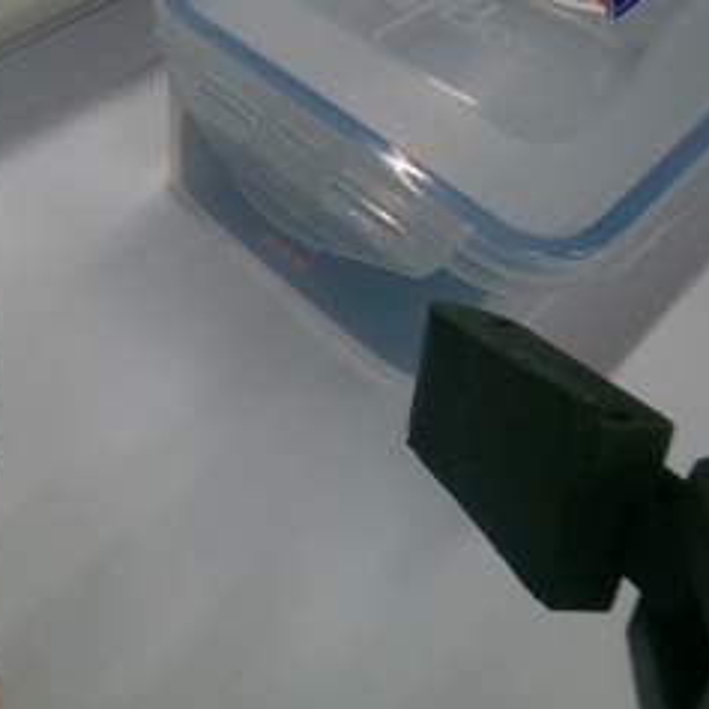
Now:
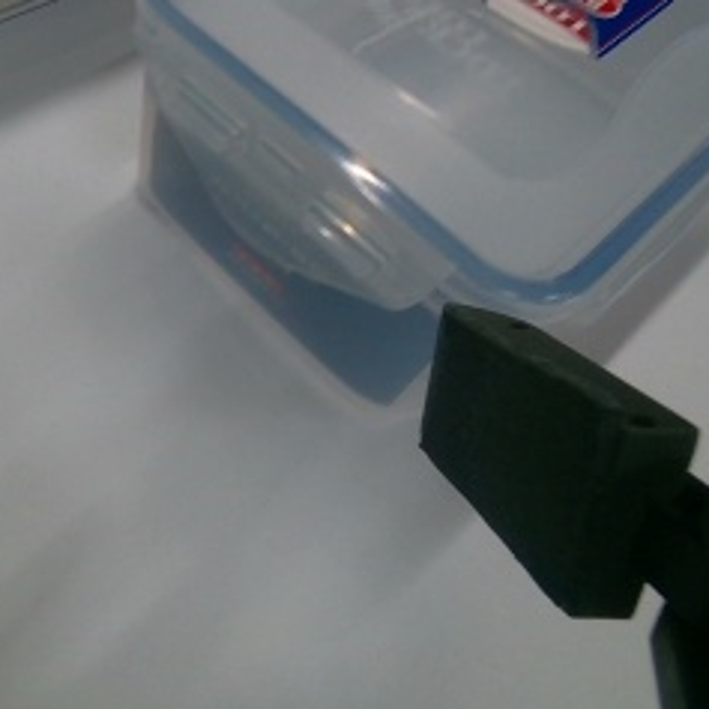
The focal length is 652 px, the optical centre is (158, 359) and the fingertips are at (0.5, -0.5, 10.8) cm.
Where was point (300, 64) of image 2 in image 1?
[314, 51]
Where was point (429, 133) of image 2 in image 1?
[443, 105]
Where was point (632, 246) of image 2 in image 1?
[659, 198]
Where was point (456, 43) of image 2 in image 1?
[468, 16]
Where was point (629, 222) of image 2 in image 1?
[654, 174]
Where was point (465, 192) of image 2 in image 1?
[482, 158]
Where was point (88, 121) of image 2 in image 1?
[121, 124]
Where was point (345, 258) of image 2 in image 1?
[368, 232]
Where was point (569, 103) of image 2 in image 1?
[587, 63]
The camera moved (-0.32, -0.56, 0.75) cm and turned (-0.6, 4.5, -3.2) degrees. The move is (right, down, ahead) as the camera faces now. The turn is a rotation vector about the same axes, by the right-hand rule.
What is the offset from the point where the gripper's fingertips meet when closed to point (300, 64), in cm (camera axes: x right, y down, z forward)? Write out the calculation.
Match in image 1: (314, 51)
Lens distortion: small
Corrected for the turn = (314, 51) rotated by (0.6, -4.5, 3.2) degrees = (278, 55)
Shift in x = 278 - 300 = -22 px
Pixels from centre = 278 - 158 = 120 px
Depth = (focal length * move right - pixels from centre * move ahead) / shift = (652 * (-0.32) - 120 * 0.75) / (-22) = (-208.64 - 90) / (-22) = -298.64 / (-22) = 13.6 cm
Right of the camera = (x - centre x) * depth / focal length = (300 - 158) * 13.6 / 652 = 3.0 cm
Down from the camera = (y - centre y) * depth / focal length = (64 - 359) * 13.6 / 652 = -6.2 cm
Offset = (right, down, depth) - fingertips = (3.0, -6.2, 13.6) - (0.5, -0.5, 10.8) = (2.5, -5.7, 2.8) cm
Would the fingertips close on that exact spot? no
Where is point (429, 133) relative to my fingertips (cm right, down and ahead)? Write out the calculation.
Match in image 1: (443, 105)
Lens distortion: small
Corrected for the turn = (443, 105) rotated by (0.6, -4.5, 3.2) degrees = (398, 120)
Shift in x = 398 - 429 = -31 px
Pixels from centre = 398 - 158 = 240 px
Depth = (focal length * move right - pixels from centre * move ahead) / shift = (652 * (-0.32) - 240 * 0.75) / (-31) = (-208.64 - 180) / (-31) = -388.64 / (-31) = 12.5 cm
Right of the camera = (x - centre x) * depth / focal length = (429 - 158) * 12.5 / 652 = 5.2 cm
Down from the camera = (y - centre y) * depth / focal length = (133 - 359) * 12.5 / 652 = -4.3 cm
Offset = (right, down, depth) - fingertips = (5.2, -4.3, 12.5) - (0.5, -0.5, 10.8) = (4.7, -3.8, 1.7) cm
Would the fingertips close on that exact spot? no
